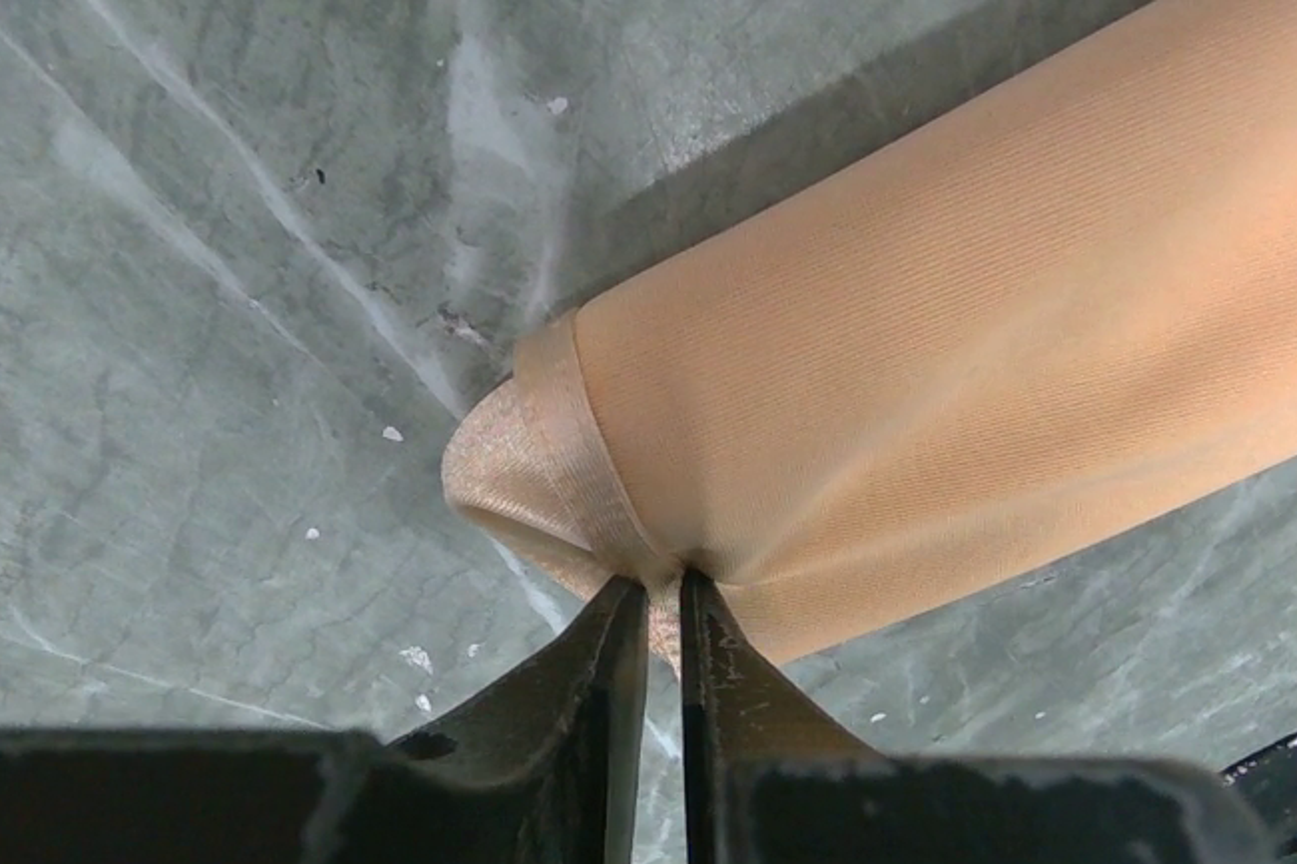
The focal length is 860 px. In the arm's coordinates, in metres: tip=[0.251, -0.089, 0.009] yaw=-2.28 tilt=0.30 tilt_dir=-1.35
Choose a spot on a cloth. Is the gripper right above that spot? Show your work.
Cloth: at (1196, 248)
Going straight down, the gripper lands at: (659, 569)
Offset right in the image ≈ 0.065 m
Offset up in the image ≈ 0.064 m
Image right, in the arm's axes = (cos(yaw), sin(yaw)) = (cos(-2.28), sin(-2.28)) = (-0.651, -0.759)
Image up, in the arm's axes = (-sin(yaw), cos(yaw)) = (0.759, -0.651)
Move = offset right * image right + offset up * image up = 0.065 * (-0.651, -0.759) + 0.064 * (0.759, -0.651) = (0.006, -0.091) m
Goal = tip + move = (0.251, -0.089) + (0.006, -0.091) = (0.257, -0.180) m
Distance to move = sqrt(0.006^2 + (-0.091)^2) = 0.091 m
Lined up (within 0.02 m)? 0.091 >= 0.02, so no
